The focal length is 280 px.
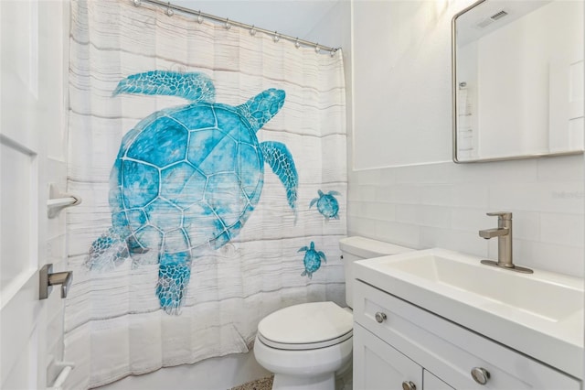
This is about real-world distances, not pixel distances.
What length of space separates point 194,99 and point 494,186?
4.68ft

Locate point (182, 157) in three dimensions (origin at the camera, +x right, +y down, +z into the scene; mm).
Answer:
(-566, -195, 1443)

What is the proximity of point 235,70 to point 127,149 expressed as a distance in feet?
2.31

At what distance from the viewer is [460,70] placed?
1162 millimetres

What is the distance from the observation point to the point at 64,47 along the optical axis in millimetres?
1169

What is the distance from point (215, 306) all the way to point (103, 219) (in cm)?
71

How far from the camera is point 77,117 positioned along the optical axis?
124cm

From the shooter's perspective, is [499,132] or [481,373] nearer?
[481,373]

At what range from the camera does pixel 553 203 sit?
35.8 inches

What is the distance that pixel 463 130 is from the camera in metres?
1.16

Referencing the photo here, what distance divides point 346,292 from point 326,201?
57 centimetres

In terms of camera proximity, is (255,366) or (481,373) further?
(255,366)

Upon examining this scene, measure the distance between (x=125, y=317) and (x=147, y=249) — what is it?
1.06ft

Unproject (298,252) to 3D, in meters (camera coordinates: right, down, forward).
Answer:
(0.04, 0.36, 1.77)

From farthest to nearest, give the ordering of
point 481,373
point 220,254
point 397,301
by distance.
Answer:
point 220,254 → point 397,301 → point 481,373

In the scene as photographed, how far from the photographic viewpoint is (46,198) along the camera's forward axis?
2.10ft

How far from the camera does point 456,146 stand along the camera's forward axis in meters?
1.17

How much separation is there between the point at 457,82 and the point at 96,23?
1606mm

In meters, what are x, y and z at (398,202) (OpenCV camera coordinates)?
(0.55, 0.04, 1.48)

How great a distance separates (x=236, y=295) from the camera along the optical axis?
5.17ft

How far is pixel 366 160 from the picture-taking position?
1695mm

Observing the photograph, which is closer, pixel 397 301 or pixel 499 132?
pixel 397 301

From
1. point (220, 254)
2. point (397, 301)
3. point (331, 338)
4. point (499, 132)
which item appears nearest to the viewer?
point (397, 301)
